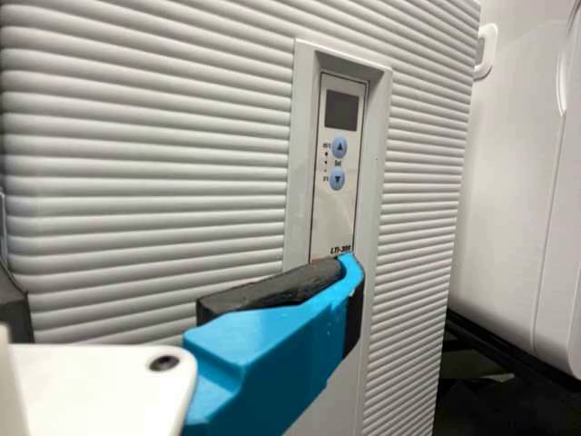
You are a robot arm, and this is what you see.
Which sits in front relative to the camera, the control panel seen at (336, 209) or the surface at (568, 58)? the control panel seen at (336, 209)
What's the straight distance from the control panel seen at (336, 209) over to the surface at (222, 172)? ~7.7 cm
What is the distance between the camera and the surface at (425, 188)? ~28.3 cm
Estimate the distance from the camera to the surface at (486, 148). ~33.5 cm
